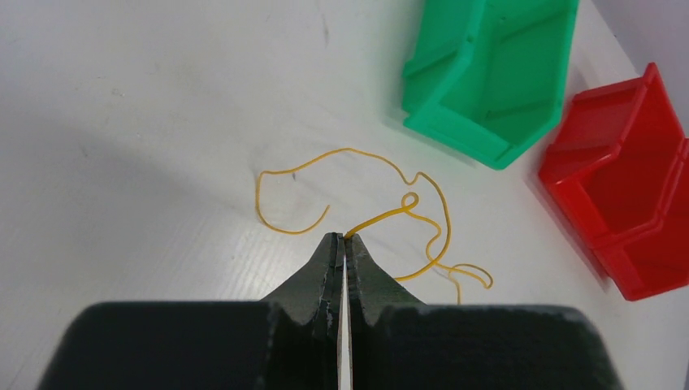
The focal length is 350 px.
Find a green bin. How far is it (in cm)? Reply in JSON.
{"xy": [487, 67], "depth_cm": 36.4}
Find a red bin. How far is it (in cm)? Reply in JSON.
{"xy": [613, 175], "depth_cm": 44.3}
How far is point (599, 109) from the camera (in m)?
0.398
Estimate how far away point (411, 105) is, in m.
0.299
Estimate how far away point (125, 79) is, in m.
0.219
